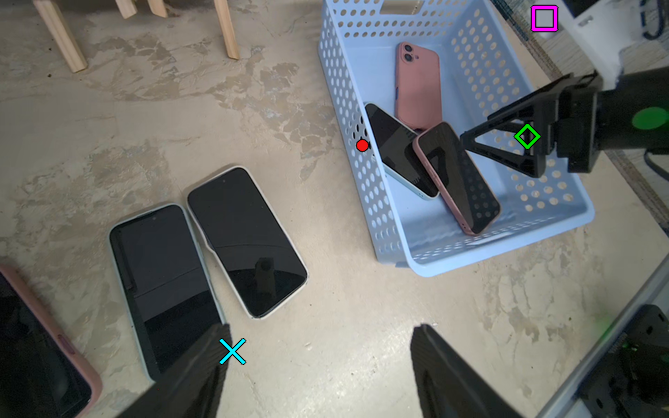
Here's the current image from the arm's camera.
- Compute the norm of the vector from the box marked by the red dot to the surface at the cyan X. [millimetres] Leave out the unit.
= 239
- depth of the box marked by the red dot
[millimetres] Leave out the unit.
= 262
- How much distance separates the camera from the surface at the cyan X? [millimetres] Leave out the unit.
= 229
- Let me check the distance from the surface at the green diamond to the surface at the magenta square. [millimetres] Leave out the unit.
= 91
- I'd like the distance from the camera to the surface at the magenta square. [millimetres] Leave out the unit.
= 199
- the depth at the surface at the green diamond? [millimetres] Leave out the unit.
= 215
